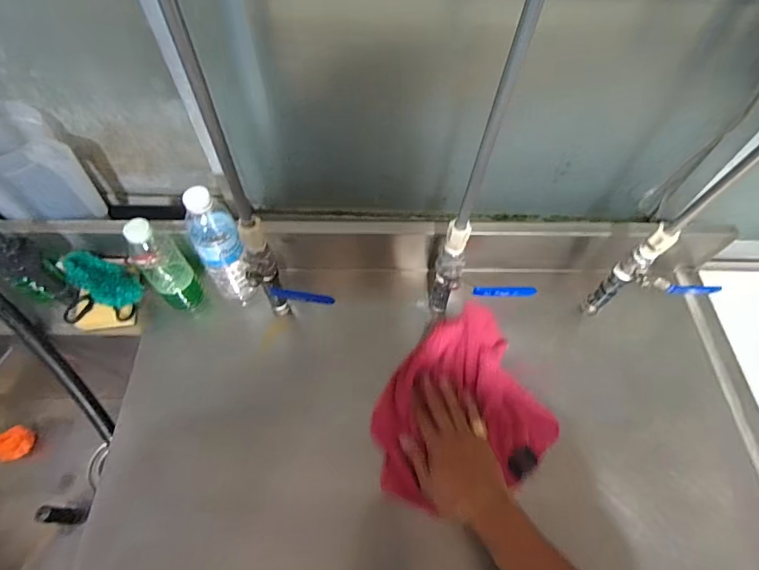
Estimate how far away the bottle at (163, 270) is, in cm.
62.5
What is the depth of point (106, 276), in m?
0.626
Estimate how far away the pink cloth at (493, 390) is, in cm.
59.0
